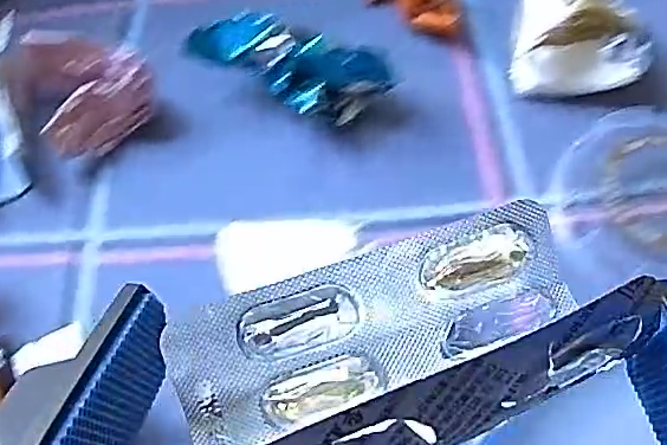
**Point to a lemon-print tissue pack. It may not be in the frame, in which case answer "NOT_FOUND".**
NOT_FOUND

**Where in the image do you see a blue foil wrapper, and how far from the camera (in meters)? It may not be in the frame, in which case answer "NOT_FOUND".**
x=304, y=65, 0.301 metres

